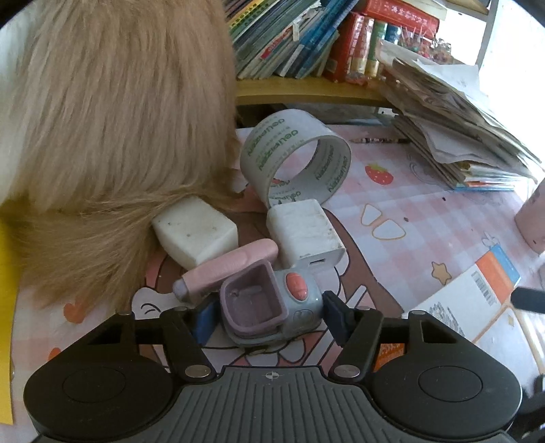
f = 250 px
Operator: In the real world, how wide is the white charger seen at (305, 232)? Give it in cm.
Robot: Best guess: 4.4 centimeters.
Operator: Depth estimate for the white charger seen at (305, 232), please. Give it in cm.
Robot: Around 17.9 centimeters.
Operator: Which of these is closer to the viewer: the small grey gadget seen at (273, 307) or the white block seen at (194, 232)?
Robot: The small grey gadget, by the look of it.
